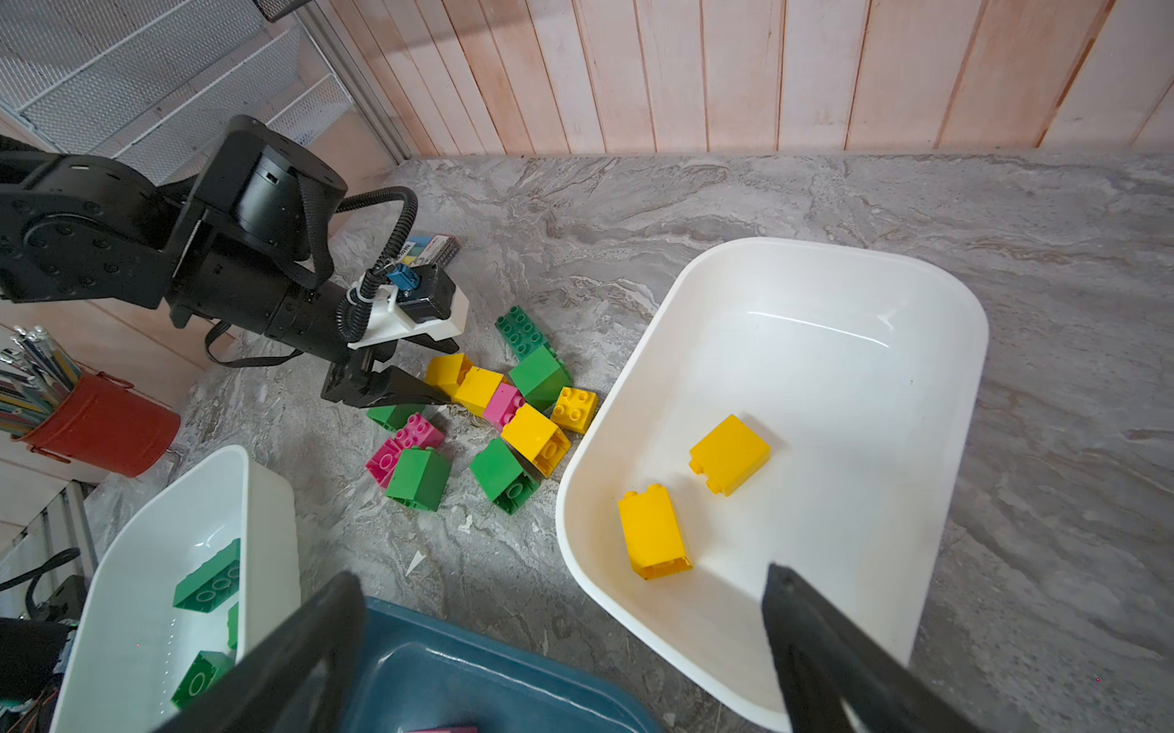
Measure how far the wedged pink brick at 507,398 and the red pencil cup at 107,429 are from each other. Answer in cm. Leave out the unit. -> 54.9
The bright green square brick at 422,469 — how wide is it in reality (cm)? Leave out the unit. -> 4.4
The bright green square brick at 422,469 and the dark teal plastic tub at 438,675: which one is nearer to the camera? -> dark teal plastic tub
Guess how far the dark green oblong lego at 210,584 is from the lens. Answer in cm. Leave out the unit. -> 35.6
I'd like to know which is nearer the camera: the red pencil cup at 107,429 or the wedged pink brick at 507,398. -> wedged pink brick
